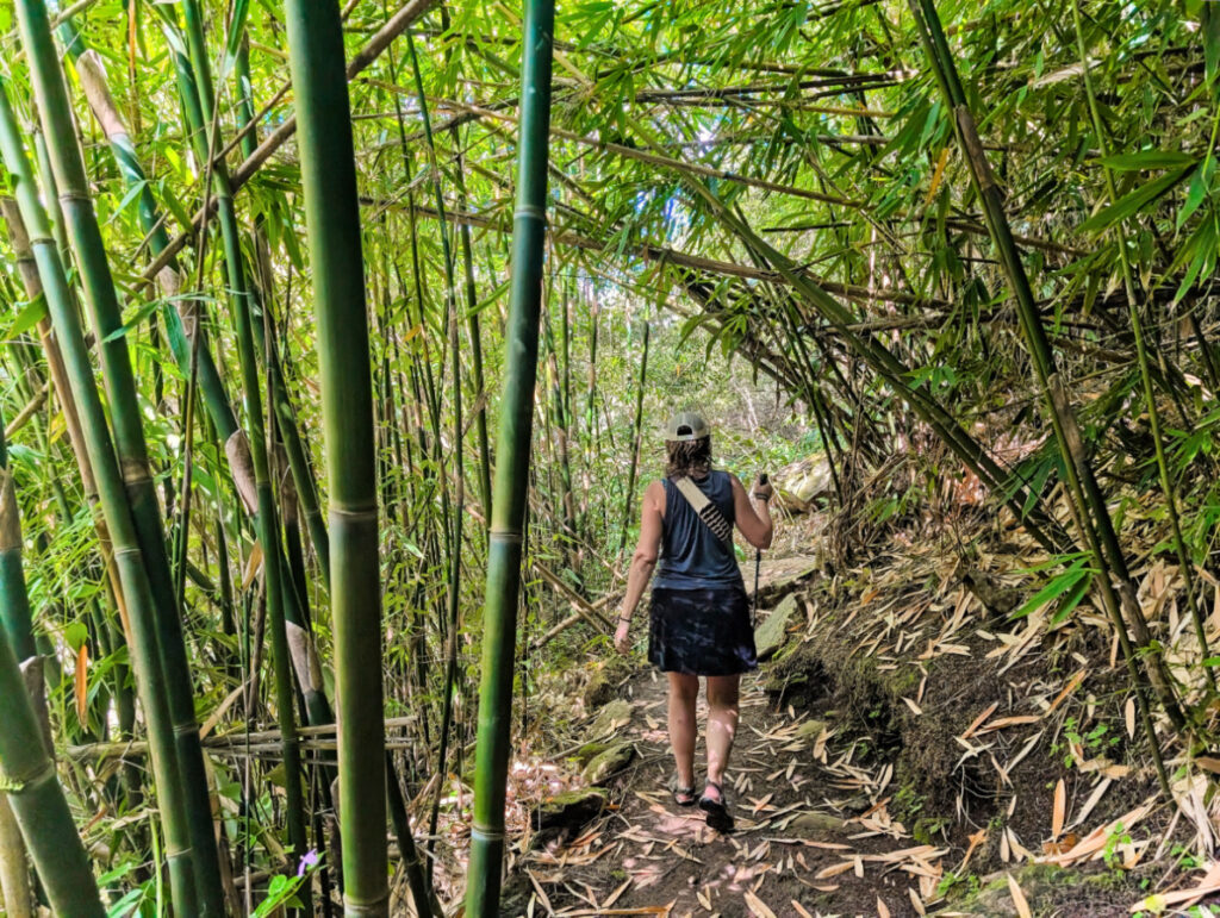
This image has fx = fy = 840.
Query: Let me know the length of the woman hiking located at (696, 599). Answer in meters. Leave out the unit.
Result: 1.51
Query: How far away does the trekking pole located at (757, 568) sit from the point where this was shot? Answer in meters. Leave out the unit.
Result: 4.00
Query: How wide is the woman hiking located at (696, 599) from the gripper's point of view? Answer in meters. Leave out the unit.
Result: 0.45
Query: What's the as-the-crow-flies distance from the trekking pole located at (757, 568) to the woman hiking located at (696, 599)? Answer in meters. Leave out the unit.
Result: 1.02
